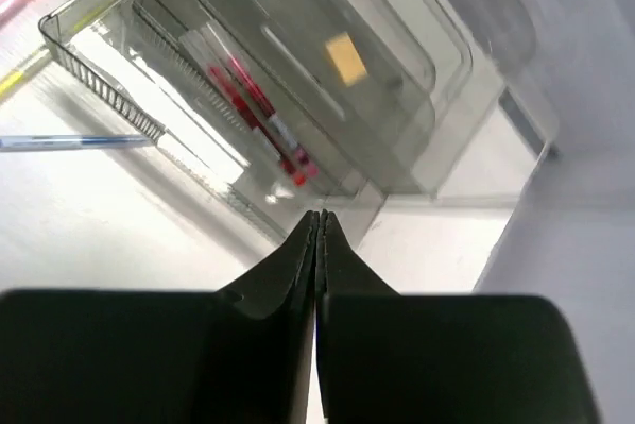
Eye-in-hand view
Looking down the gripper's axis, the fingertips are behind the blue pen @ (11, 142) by 0.12 meters.
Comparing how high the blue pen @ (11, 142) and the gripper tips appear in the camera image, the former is higher.
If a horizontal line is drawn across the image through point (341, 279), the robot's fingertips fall above it.
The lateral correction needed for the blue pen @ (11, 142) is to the left.
